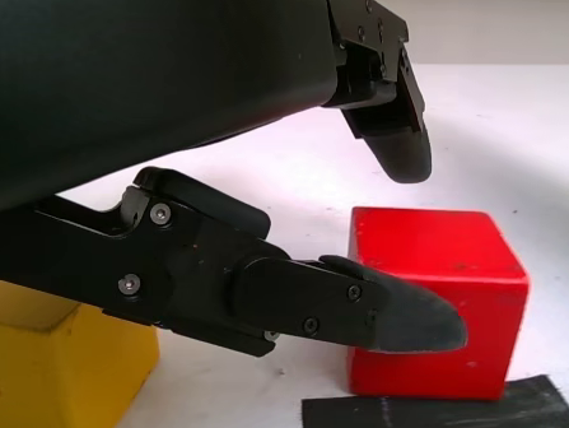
(1) Tell me the distance between the spot at pixel [377, 381] and the spot at pixel [549, 288]. Give it in millimeters. Just the number.
Solution: 106
(2) Tell me the distance from the camera to the spot at pixel [98, 256]. Give it in millimeters. Just the number.
Solution: 80
(3) Which is further into the scene, the spot at pixel [46, 10] or the spot at pixel [549, 288]?
Solution: spot at pixel [549, 288]
(4) depth from camera for the spot at pixel [485, 348]
Give it in millimeters. Just the number.
Solution: 144
